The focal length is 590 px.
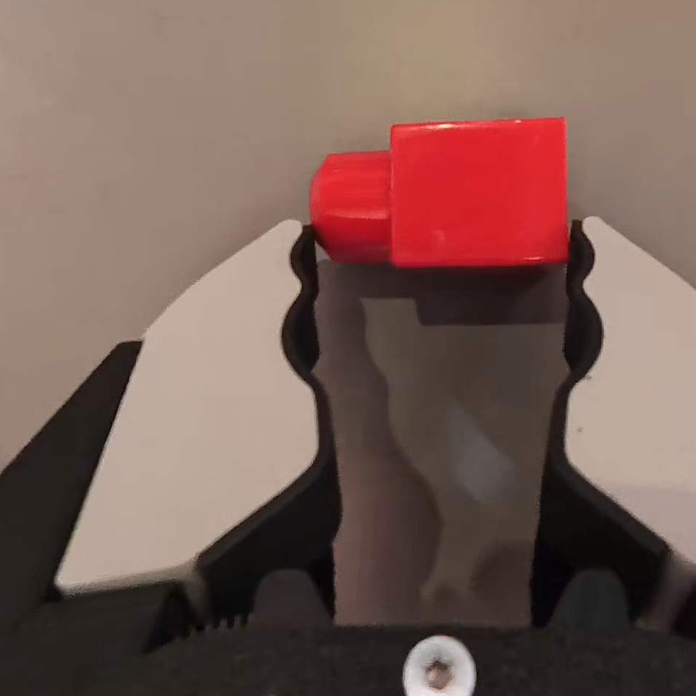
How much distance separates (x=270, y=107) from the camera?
0.161 metres

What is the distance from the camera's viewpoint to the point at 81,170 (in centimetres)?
17.5

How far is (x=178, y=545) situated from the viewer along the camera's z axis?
0.232ft

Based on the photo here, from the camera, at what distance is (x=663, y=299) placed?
0.091 metres

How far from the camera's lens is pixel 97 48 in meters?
0.172

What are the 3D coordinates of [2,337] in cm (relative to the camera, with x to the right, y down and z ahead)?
(-9.2, -0.6, 18.2)

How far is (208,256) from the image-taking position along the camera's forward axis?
0.168 meters

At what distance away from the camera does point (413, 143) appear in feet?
0.397

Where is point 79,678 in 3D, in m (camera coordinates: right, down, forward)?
(-0.023, 0.028, 0.062)

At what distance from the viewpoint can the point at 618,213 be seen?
141 millimetres

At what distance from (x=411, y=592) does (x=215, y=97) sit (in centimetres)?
14.2

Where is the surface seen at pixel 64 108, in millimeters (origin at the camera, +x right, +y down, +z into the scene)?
(-78, -70, 175)

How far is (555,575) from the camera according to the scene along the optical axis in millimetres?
150
